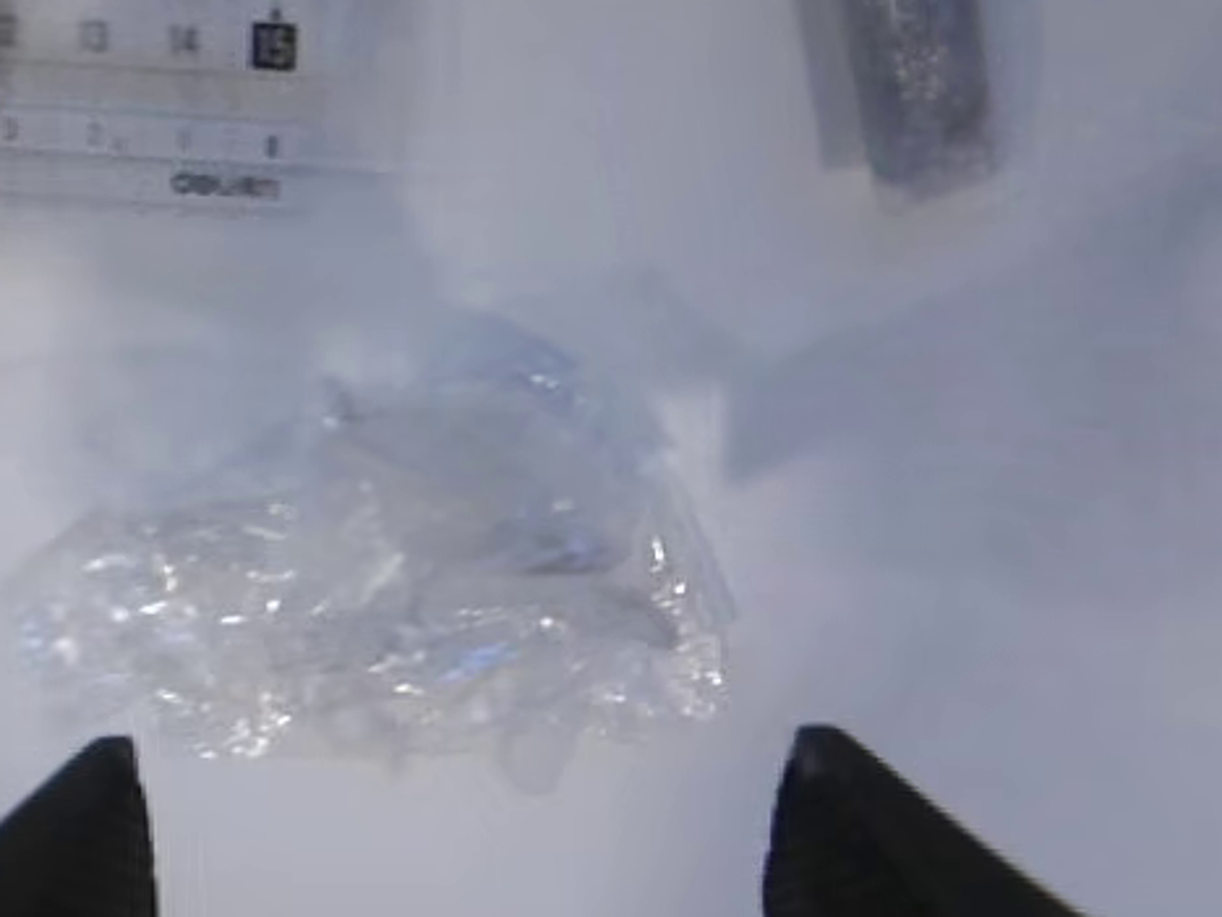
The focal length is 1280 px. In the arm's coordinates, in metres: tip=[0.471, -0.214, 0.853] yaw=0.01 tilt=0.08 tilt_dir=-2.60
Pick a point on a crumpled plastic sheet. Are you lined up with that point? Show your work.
Crumpled plastic sheet: pixel (382, 589)
Where the gripper would land: (474, 488)
Gap right in the picture ≈ -0.013 m
Gap up in the picture ≈ -0.016 m
Picture right, in the arm's axes = (cos(yaw), sin(yaw)) = (cos(0.01), sin(0.01)) = (1.000, 0.010)
Picture up, in the arm's axes = (-sin(yaw), cos(yaw)) = (-0.010, 1.000)
Move = gap right * picture right + gap up * picture up = -0.013 * (1.000, 0.010) + (-0.016) * (-0.010, 1.000) = (-0.013, -0.016) m
Goal = tip + move = (0.471, -0.214) + (-0.013, -0.016) = (0.458, -0.230) m
Distance to move = sqrt((-0.013)^2 + (-0.016)^2) = 0.021 m
Lined up (within 0.02 m)? 0.021 >= 0.02, so no
